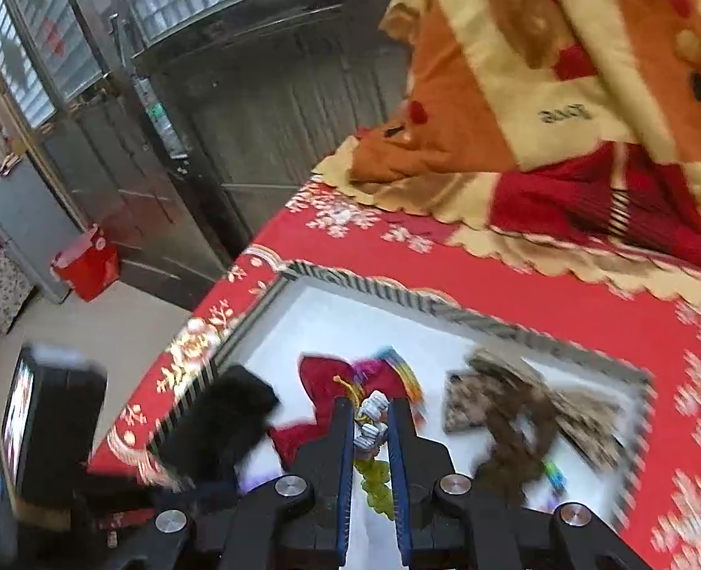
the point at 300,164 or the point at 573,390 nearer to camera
The point at 573,390.
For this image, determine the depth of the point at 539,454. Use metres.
~0.208m.
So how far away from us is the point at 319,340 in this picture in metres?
~0.344m.
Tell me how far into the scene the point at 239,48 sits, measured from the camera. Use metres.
~0.714m.
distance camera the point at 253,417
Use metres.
~0.292m.
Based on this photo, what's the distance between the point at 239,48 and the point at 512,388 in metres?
~0.834m.
